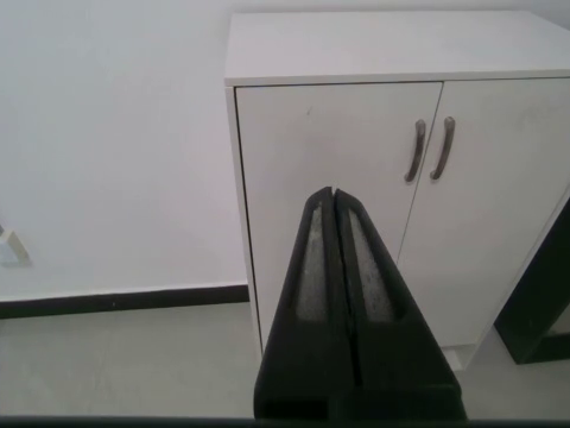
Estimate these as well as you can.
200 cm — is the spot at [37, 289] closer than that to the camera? yes
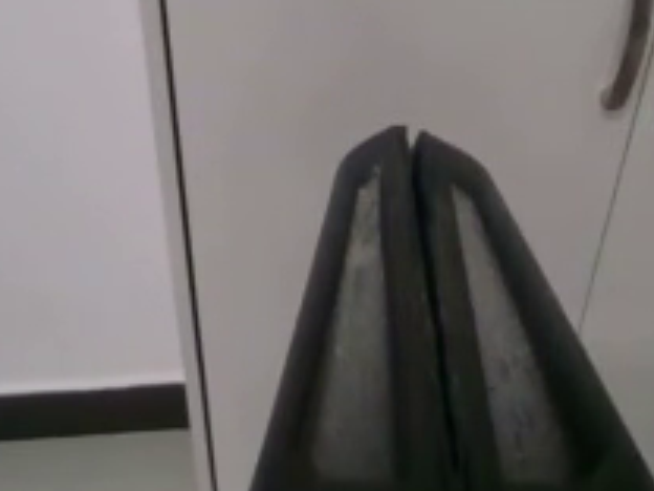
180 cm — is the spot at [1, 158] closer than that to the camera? yes
